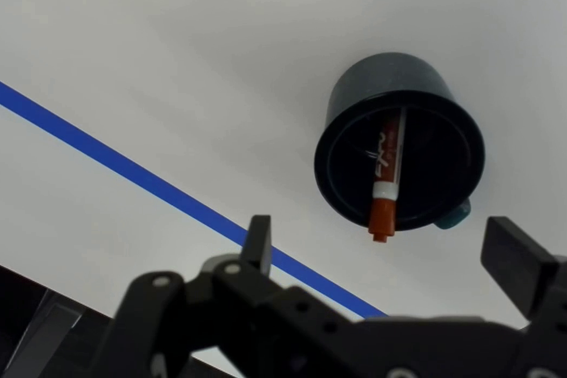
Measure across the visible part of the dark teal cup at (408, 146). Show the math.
Real span ≈ 9.6 cm
Edges: (326, 124), (483, 166)
Span in the image = sqrt((483 - 326)^2 + (166 - 124)^2) = 163 px
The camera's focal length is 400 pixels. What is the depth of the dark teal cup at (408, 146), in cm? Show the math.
Depth = focal length * real span / span in the image = 400 * 9.6 / 163 = 23.6 cm
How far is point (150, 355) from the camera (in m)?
0.082
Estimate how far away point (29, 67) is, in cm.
33.3
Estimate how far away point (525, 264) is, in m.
0.130
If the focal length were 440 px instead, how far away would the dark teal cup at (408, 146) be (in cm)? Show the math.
Depth = focal length * real span / span in the image = 440 * 9.6 / 163 = 25.9 cm
